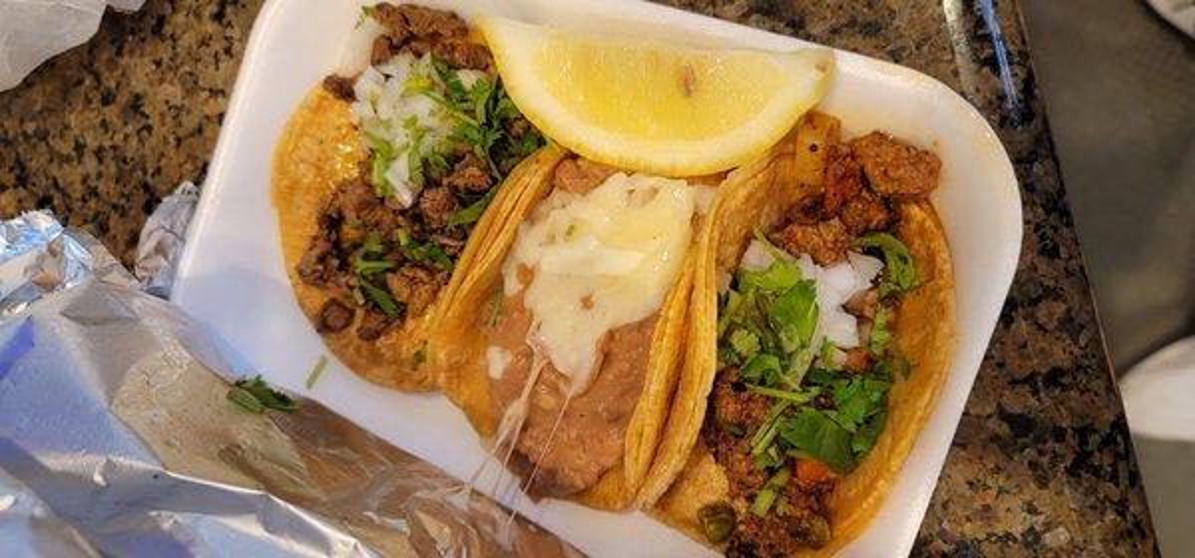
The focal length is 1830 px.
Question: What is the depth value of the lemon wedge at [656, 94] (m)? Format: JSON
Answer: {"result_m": 0.445}

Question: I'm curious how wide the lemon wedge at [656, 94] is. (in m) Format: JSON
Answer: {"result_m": 0.031}

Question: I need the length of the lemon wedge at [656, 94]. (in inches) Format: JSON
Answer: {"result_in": 3.0}

